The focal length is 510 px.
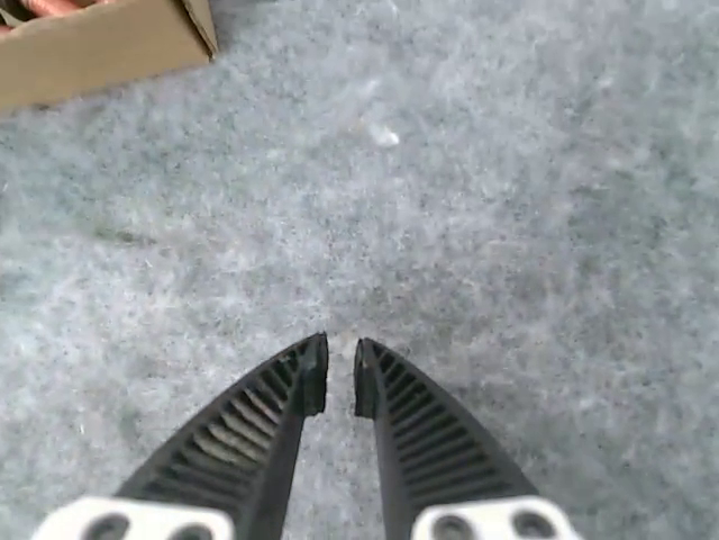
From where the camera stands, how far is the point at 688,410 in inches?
4.86

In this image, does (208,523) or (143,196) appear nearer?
(208,523)

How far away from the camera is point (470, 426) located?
92 mm

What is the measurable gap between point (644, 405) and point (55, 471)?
153 mm

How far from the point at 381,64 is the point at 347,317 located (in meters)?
0.07

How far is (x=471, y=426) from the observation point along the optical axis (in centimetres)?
9.2

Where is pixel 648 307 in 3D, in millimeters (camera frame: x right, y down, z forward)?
(70, 9, 127)

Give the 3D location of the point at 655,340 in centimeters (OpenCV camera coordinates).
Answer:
(7.1, 1.7, 12.6)

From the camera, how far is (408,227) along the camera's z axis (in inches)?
5.35

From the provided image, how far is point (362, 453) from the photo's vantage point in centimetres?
13.0

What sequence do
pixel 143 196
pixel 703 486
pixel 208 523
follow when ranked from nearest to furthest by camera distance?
1. pixel 208 523
2. pixel 703 486
3. pixel 143 196

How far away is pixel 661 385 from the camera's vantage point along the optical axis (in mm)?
125

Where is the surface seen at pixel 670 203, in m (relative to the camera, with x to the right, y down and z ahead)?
(0.077, -0.017, 0.130)

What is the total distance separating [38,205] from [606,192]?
15.7cm

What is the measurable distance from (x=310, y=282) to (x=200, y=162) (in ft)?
0.15

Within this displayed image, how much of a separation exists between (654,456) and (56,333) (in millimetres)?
159

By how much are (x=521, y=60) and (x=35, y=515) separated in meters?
0.18

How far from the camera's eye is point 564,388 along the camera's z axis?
0.13 meters

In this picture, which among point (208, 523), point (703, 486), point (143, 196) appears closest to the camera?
point (208, 523)

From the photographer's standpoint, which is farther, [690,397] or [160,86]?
[160,86]

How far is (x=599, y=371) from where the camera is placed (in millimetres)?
126

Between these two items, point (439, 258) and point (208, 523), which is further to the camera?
point (439, 258)

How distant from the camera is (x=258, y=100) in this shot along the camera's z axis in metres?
0.14
